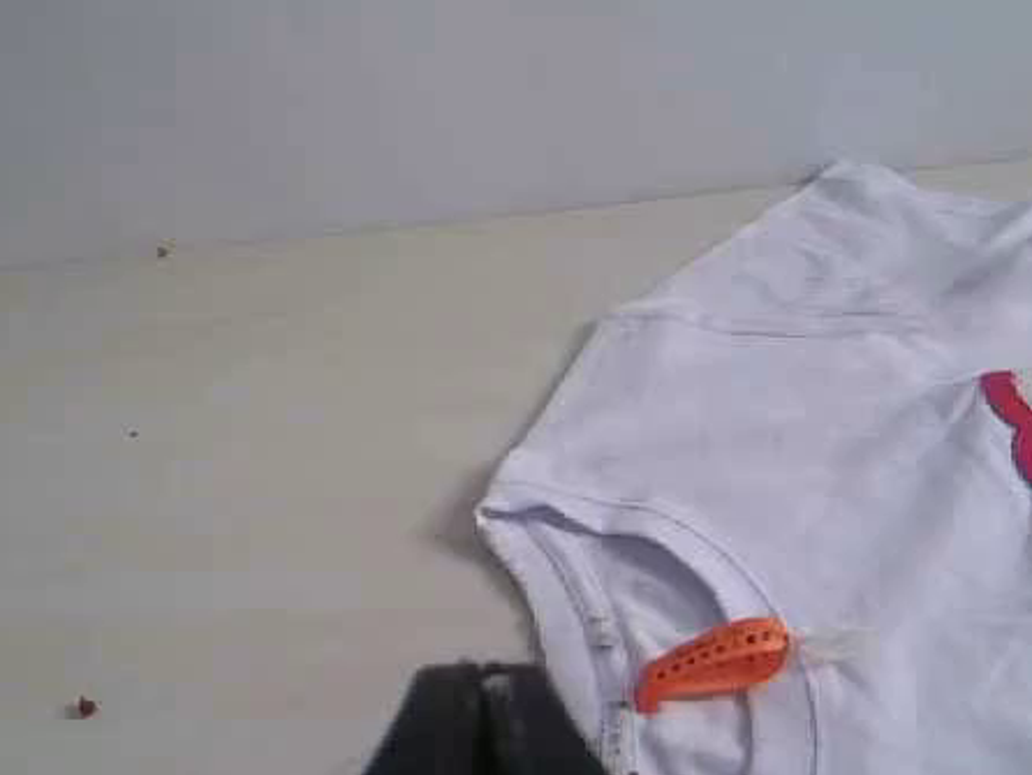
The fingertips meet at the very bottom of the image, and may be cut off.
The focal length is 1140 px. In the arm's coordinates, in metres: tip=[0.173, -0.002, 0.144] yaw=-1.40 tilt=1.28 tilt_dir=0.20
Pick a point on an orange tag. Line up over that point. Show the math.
Orange tag: pixel (713, 662)
Going straight down, the gripper lands: below the picture
Gap right in the picture: about 0.056 m
Gap up in the picture: about 0.158 m
Picture right, in the arm's axes = (cos(yaw), sin(yaw)) = (cos(-1.40), sin(-1.40)) = (0.170, -0.985)
Picture up, in the arm's axes = (-sin(yaw), cos(yaw)) = (0.985, 0.170)
Move = gap right * picture right + gap up * picture up = 0.056 * (0.170, -0.985) + 0.158 * (0.985, 0.170) = (0.165, -0.028) m
Goal = tip + move = (0.173, -0.002) + (0.165, -0.028) = (0.338, -0.030) m
Length of the move = sqrt(0.165^2 + (-0.028)^2) = 0.167 m
Lined up already (within 0.02 m)? 0.167 >= 0.02, so no
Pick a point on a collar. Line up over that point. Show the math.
Collar: pixel (655, 554)
Going straight down, the gripper lands: below the picture
Gap right in the picture: about 0.047 m
Gap up in the picture: about 0.223 m
Picture right, in the arm's axes = (cos(yaw), sin(yaw)) = (cos(-1.40), sin(-1.40)) = (0.170, -0.985)
Picture up, in the arm's axes = (-sin(yaw), cos(yaw)) = (0.985, 0.170)
Move = gap right * picture right + gap up * picture up = 0.047 * (0.170, -0.985) + 0.223 * (0.985, 0.170) = (0.228, -0.008) m
Goal = tip + move = (0.173, -0.002) + (0.228, -0.008) = (0.401, -0.010) m
Length of the move = sqrt(0.228^2 + (-0.008)^2) = 0.228 m
Lined up already (within 0.02 m)? 0.228 >= 0.02, so no
